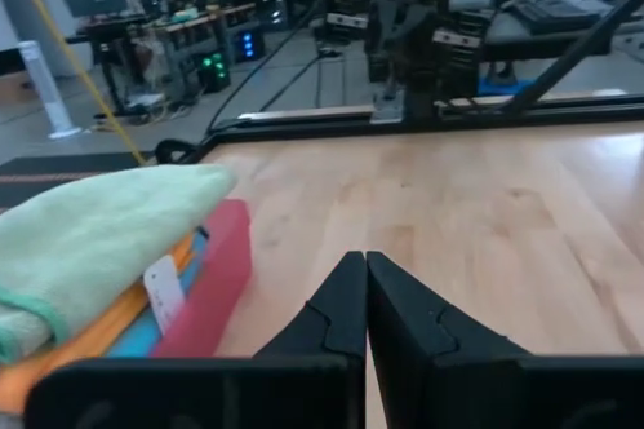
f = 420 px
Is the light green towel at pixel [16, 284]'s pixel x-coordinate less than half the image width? Yes.
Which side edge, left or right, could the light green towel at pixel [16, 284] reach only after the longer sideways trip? Right.
